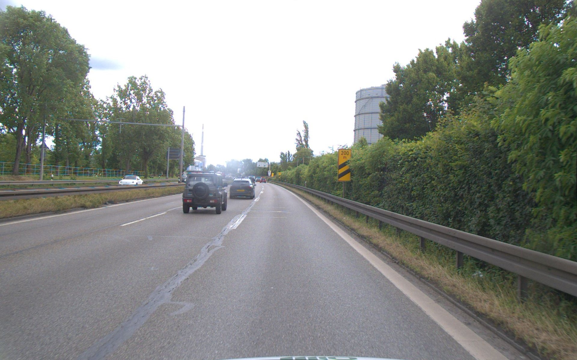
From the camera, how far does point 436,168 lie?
440 inches

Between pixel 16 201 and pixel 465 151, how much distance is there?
15.6 m

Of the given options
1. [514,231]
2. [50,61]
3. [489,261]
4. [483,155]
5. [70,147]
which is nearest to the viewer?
[489,261]

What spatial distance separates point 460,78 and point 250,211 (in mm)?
10626

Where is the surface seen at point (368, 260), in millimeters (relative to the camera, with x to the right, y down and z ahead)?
(1479, 1565, 9482)

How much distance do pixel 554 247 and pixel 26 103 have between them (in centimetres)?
4503

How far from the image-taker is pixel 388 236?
1215cm

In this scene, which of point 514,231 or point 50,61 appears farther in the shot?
point 50,61

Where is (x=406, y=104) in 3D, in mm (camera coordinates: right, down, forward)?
(6843, -4170, 29394)

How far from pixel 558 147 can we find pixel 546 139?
0.64ft

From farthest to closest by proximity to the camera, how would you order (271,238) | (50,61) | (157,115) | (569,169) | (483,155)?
(157,115)
(50,61)
(271,238)
(483,155)
(569,169)

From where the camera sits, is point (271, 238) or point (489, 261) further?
point (271, 238)

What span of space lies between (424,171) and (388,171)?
171 inches

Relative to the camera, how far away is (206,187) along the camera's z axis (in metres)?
19.8

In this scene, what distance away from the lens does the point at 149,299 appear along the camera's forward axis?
6204 mm

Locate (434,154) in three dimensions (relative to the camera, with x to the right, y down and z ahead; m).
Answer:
(3.21, -0.48, 11.00)

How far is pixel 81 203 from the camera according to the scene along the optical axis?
70.3ft

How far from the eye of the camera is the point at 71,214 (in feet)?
62.2

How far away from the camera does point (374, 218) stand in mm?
14860

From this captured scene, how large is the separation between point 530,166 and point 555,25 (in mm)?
1579

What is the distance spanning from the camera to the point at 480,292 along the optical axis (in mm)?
6427

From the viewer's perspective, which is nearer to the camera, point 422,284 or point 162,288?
point 162,288

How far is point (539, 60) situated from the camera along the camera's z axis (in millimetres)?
5790
